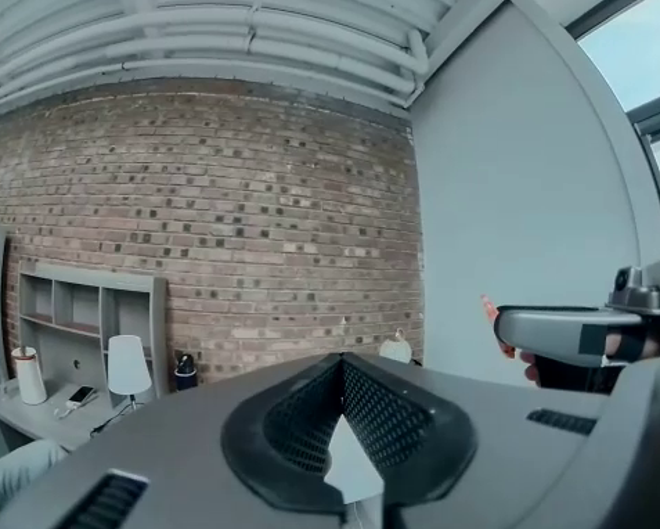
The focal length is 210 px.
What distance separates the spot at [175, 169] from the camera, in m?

0.843 m

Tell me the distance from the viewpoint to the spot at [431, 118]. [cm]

112.1 cm

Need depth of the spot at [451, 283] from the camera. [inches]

40.5 in

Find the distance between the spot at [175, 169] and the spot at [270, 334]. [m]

0.928 m

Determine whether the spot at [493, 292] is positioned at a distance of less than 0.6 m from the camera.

No

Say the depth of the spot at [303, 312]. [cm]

98.8 cm

